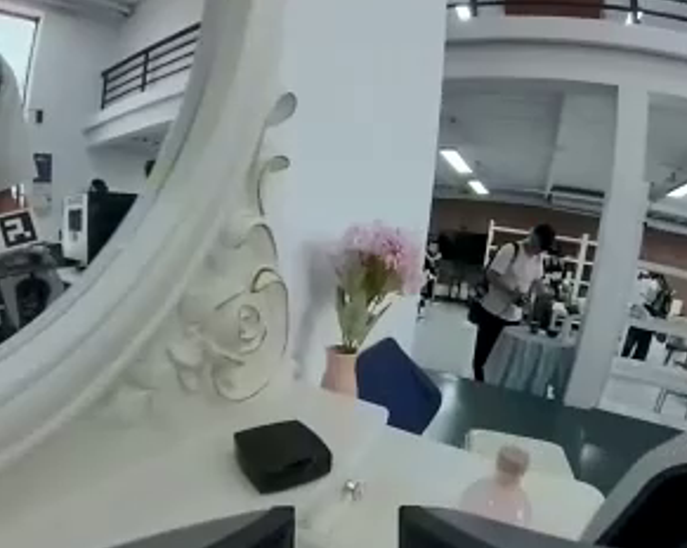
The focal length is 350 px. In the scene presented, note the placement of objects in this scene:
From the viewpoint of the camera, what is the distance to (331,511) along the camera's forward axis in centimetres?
28.1

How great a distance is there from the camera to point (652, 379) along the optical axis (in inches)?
86.25

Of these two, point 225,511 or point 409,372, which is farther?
point 409,372

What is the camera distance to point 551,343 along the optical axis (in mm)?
2382

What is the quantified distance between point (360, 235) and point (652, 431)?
9.434 feet

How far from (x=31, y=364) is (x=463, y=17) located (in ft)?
10.693

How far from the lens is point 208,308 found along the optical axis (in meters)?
0.288

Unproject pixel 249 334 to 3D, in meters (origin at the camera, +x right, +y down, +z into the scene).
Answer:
(-0.086, 0.053, 0.312)

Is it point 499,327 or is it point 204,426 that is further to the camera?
point 499,327

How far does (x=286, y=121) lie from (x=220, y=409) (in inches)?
11.19

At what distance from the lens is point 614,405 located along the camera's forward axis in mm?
2245

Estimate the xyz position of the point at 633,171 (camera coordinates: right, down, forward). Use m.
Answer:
(1.916, -0.758, 2.012)

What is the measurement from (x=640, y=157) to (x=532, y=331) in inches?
58.87

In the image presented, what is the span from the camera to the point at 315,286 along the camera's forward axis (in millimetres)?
516

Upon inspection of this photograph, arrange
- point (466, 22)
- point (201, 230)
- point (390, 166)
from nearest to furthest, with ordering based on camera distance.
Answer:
point (201, 230), point (390, 166), point (466, 22)

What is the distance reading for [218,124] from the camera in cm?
27.2

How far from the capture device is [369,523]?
30.2cm

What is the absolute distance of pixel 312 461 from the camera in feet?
0.810

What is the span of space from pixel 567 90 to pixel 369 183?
8.779 feet

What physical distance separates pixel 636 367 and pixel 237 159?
3.186 m

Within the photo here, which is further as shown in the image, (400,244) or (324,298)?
(324,298)

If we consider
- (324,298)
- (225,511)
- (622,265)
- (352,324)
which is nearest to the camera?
(225,511)

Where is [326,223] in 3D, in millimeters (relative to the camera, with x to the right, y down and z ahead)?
(-24, -74, 520)
